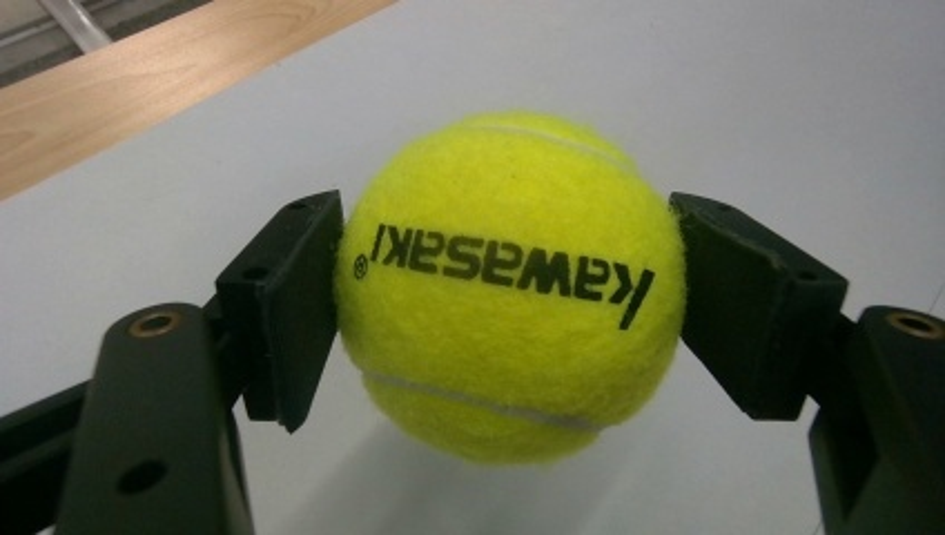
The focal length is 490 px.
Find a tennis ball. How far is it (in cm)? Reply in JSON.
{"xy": [509, 273], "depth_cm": 8.1}
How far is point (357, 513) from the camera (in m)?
0.15
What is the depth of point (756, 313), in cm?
8.2
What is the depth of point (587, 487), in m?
0.16
